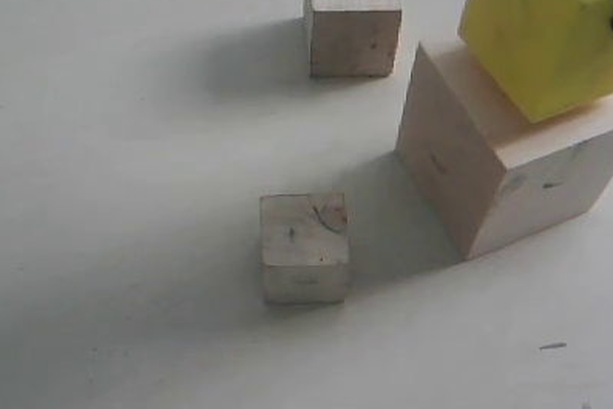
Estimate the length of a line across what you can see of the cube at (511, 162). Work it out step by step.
Real span: about 10.8 cm
Endpoints: (399, 133), (604, 186)
Span in pixels = sqrt((604 - 399)^2 + (186 - 133)^2) = 212 px
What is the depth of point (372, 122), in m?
0.430
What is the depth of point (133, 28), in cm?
45.0
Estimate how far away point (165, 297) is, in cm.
37.0
